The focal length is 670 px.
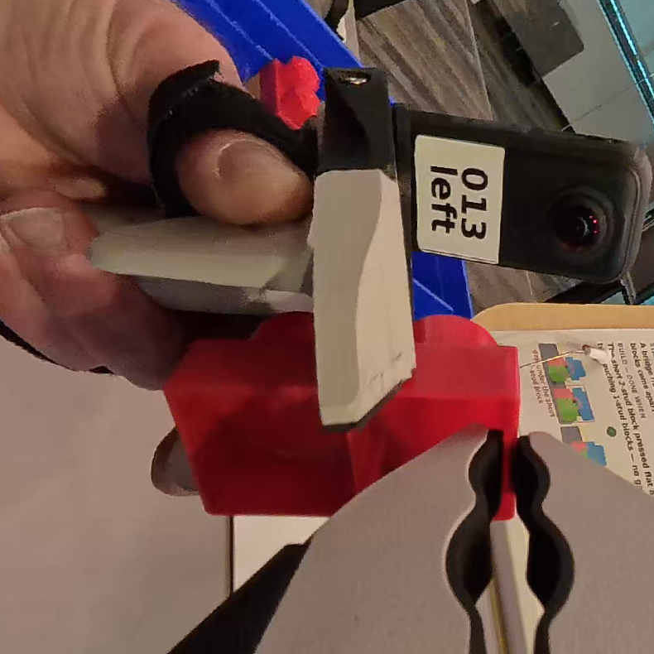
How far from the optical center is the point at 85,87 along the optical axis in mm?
190

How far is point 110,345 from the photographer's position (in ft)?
0.651

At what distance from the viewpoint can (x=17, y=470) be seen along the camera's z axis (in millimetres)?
357

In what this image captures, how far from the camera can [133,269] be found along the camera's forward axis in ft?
0.477
